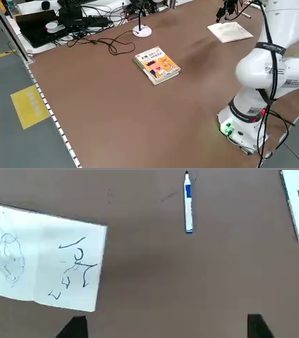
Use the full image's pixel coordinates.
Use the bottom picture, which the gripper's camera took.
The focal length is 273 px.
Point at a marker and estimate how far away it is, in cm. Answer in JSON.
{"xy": [188, 203], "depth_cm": 59.4}
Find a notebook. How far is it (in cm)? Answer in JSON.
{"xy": [39, 255], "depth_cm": 61.9}
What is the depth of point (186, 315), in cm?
64.6
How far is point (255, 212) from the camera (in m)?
0.605
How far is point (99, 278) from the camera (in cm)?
63.6
